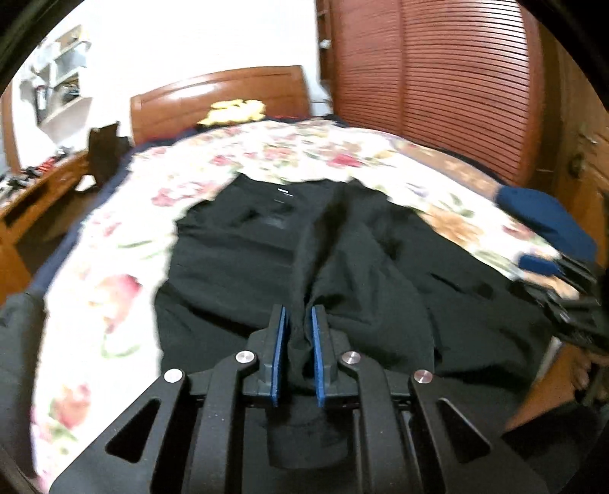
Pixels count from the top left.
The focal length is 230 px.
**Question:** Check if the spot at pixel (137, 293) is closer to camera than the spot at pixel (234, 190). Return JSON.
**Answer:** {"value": true}

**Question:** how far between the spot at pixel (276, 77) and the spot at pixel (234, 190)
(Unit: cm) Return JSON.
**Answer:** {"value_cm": 152.6}

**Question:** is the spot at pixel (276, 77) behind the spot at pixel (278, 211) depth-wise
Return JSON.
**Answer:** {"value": true}

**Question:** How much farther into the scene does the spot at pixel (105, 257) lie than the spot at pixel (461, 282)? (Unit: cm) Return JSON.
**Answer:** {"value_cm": 12.5}

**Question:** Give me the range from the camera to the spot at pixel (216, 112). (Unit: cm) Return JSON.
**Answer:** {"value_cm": 128.6}

